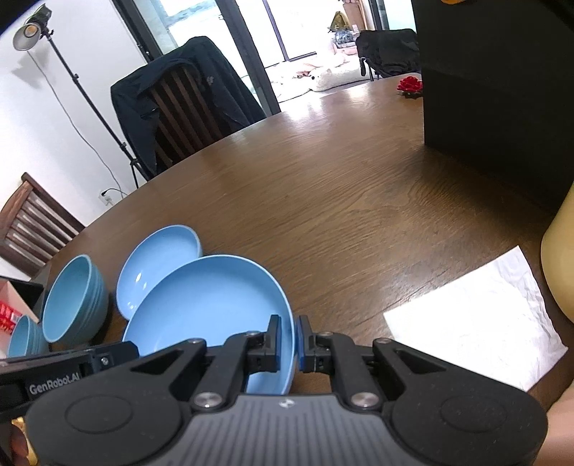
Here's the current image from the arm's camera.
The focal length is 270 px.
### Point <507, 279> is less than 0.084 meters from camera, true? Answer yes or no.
No.

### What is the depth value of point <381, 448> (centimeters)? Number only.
3.9

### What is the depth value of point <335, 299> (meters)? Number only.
0.254

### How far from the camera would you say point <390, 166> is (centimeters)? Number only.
33.2

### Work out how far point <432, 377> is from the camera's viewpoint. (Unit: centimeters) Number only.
6.0

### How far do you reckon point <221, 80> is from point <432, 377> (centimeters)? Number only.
115.4

